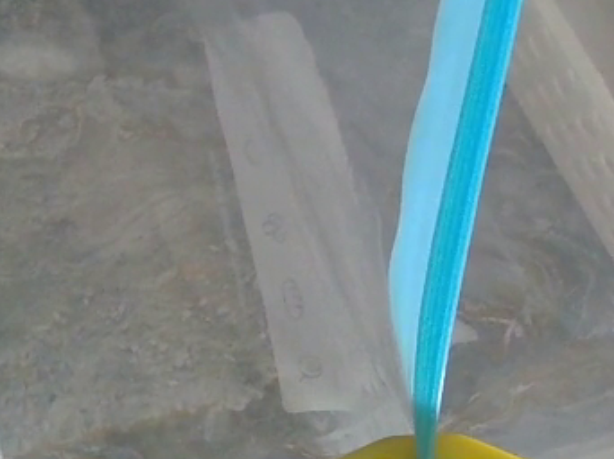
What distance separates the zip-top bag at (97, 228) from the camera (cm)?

26.3 cm

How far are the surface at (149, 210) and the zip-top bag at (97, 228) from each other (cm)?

1.9 cm

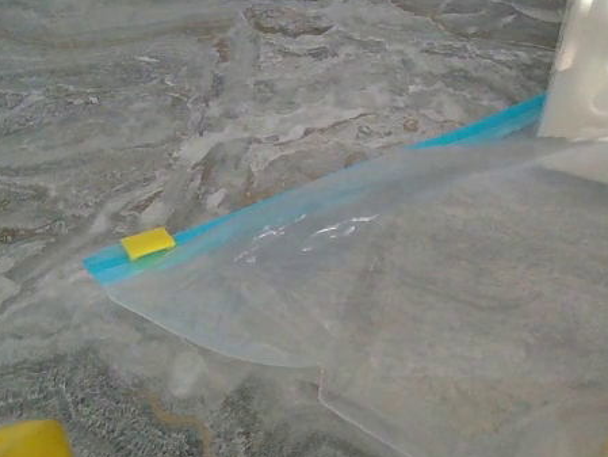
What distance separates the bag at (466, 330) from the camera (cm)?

17.2 cm

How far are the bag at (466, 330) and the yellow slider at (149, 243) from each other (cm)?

12.0 cm

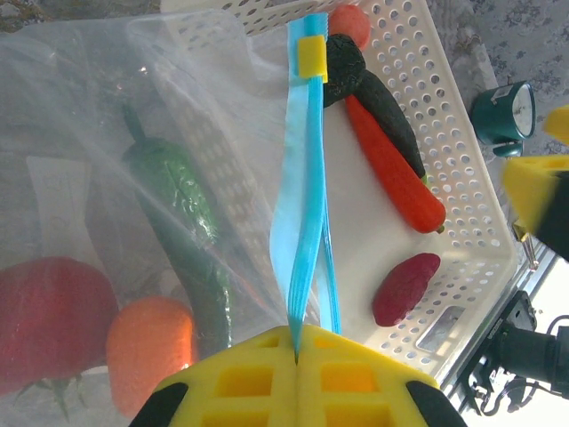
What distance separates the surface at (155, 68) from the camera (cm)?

26.1 cm

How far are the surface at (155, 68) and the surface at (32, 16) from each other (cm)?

7.8 cm

